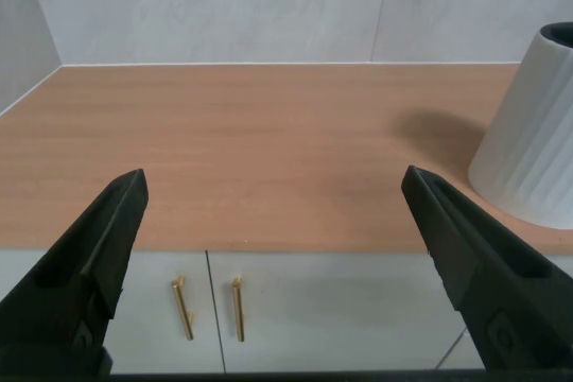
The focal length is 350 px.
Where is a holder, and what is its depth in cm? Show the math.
Pixel: (539, 138)
Endpoints: (530, 45), (530, 222)
Span in the image = 222 - 45 = 177 px
Physical span ≈ 20.9 cm
Depth = focal length * physical span / span in the image = 350 * 20.9 / 177 = 41.3 cm
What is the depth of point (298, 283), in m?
0.466
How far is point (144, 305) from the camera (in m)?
0.509
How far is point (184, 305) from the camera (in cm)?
48.2
